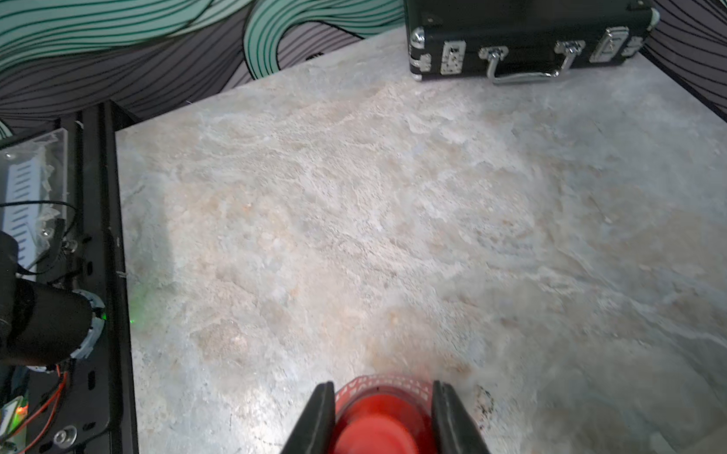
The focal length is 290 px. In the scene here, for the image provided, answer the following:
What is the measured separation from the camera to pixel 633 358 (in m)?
0.245

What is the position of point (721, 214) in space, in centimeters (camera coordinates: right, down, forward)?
(38.2, -1.3, 28.9)

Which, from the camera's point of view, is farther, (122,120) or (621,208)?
(122,120)

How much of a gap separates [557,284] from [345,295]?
21.2 centimetres

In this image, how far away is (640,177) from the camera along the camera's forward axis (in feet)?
1.044

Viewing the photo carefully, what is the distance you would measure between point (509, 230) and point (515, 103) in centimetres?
17.8

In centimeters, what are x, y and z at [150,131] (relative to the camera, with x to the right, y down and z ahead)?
(-29.2, -12.2, 42.6)

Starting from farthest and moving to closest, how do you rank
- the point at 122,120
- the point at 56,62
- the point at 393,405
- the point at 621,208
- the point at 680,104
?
1. the point at 122,120
2. the point at 56,62
3. the point at 680,104
4. the point at 621,208
5. the point at 393,405

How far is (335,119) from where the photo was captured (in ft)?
1.329

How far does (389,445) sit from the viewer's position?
0.071 meters

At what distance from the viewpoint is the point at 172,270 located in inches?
13.14

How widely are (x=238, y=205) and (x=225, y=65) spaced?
0.255 m

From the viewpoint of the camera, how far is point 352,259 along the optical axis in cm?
31.7

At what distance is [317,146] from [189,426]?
12.04 inches

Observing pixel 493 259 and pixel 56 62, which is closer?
pixel 493 259

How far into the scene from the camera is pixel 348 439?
0.240ft

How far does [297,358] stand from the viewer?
28.0 centimetres

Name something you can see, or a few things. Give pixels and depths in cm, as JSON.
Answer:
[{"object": "black hard case", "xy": [526, 20], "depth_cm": 35.6}, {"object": "red bottle", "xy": [375, 446], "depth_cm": 7.2}]
